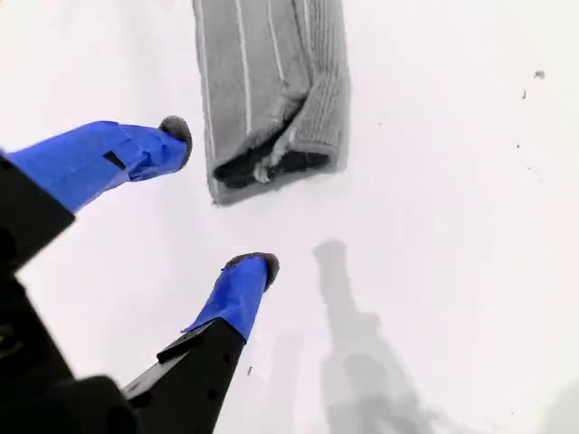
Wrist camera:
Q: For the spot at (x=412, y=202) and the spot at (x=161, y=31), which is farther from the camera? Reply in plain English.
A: The spot at (x=161, y=31), by depth.
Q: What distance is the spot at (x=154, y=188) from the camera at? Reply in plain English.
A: Roughly 27.9 cm.
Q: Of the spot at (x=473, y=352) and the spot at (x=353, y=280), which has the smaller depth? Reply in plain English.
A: I'd say the spot at (x=473, y=352).
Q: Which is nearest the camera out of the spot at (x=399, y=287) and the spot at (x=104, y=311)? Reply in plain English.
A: the spot at (x=399, y=287)
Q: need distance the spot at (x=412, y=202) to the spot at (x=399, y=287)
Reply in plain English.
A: I get 3.6 cm.
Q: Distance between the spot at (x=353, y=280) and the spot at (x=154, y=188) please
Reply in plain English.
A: About 16.1 cm.
